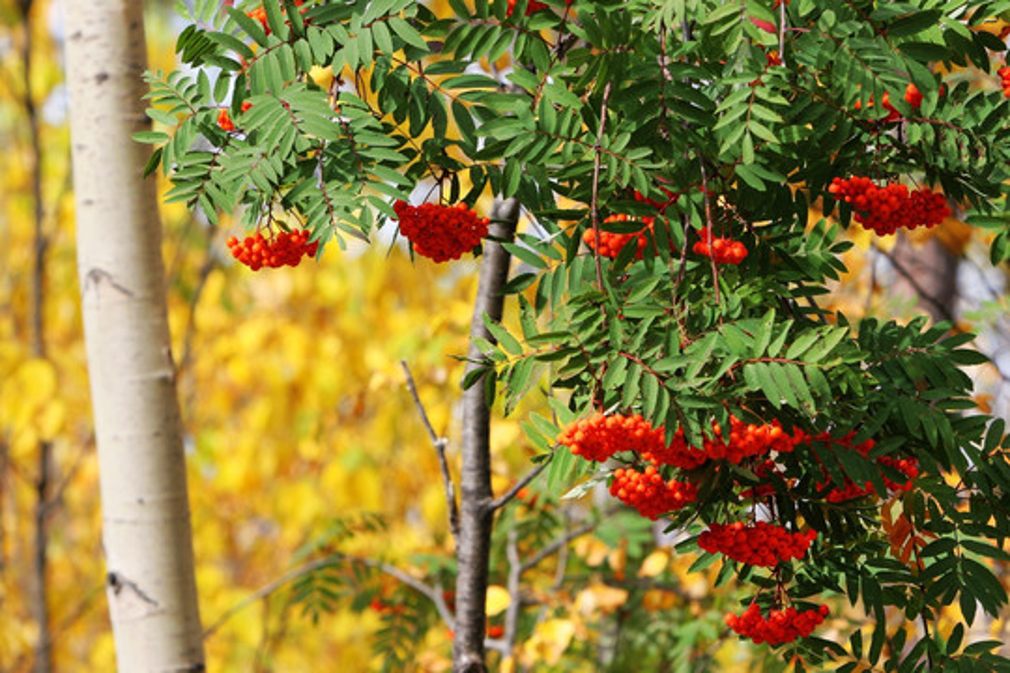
How far from the camera would you say the surface at 926,531 is (feet)? Roughly is fine. Spell it out.
Answer: four feet
How far from the camera would you say the thin twig at 597,186 is (feet)? Roughly is fine. Spell it out.
Answer: four feet
How far from the camera would you say the red berry bunch at 728,445 is (feet)? Roughly is fine. Spell it out.
Answer: four feet
How far from the camera would you say the surface at 378,49 is (feet)? Roughly is fine. Spell it out.
Answer: four feet
